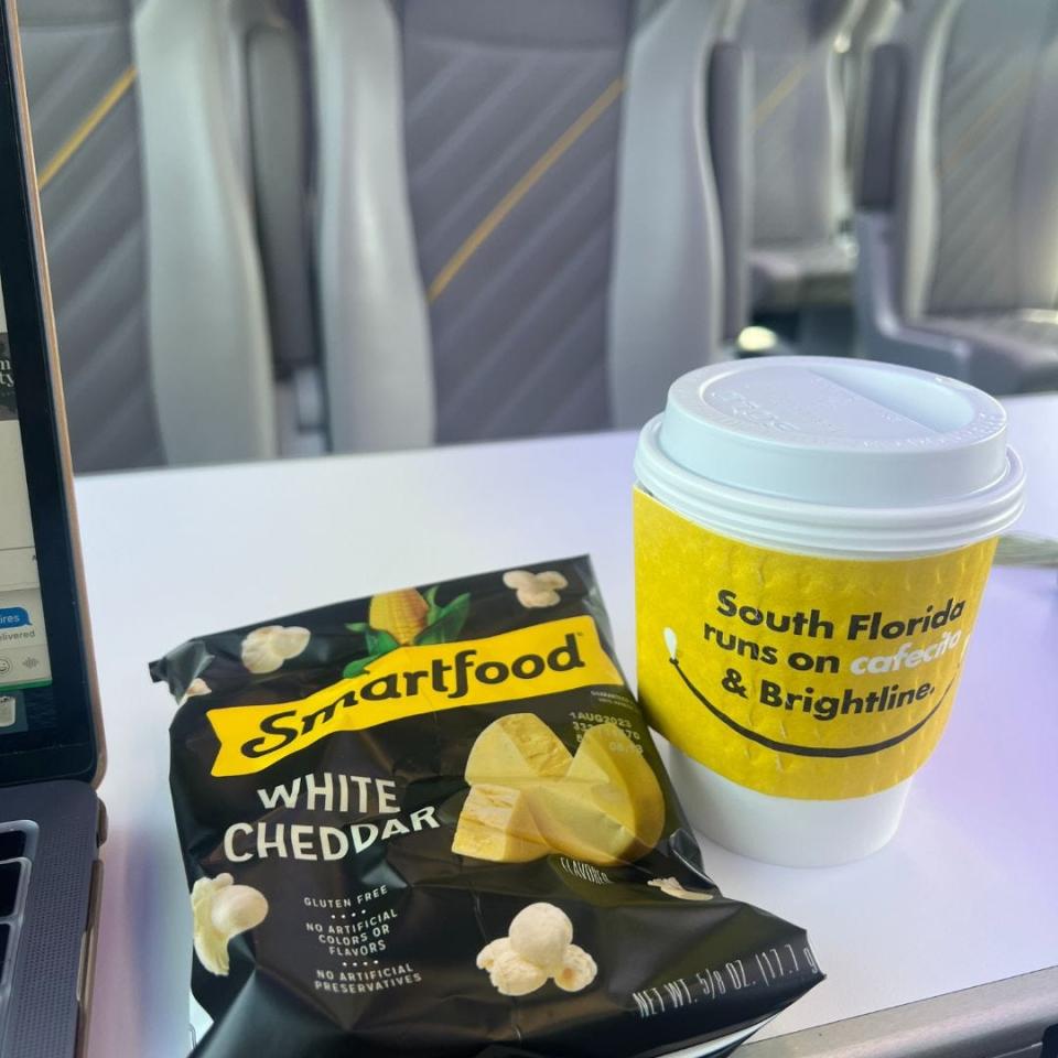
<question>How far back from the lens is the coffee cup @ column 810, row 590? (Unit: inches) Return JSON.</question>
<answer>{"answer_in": 14.3}</answer>
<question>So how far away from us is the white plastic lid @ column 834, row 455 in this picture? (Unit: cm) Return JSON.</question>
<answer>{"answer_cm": 35.4}</answer>
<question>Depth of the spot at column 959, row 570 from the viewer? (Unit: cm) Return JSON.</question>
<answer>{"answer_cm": 36.5}</answer>
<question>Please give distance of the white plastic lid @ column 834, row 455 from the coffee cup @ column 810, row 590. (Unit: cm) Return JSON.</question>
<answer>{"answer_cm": 3.2}</answer>
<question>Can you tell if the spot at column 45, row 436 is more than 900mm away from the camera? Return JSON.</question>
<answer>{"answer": false}</answer>
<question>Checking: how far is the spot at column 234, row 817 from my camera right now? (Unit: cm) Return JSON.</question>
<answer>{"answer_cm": 37.3}</answer>
